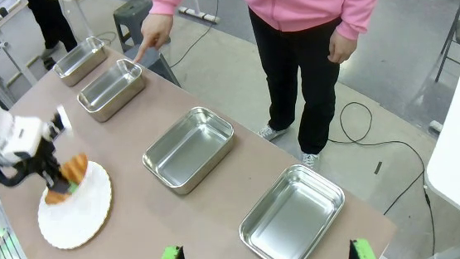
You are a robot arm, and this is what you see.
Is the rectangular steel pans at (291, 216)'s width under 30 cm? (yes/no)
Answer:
Yes.
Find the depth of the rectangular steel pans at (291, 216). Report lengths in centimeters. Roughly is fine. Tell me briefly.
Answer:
Estimated at 57 cm.
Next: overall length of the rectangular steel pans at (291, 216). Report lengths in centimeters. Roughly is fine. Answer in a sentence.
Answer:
It comes to about 19 cm.
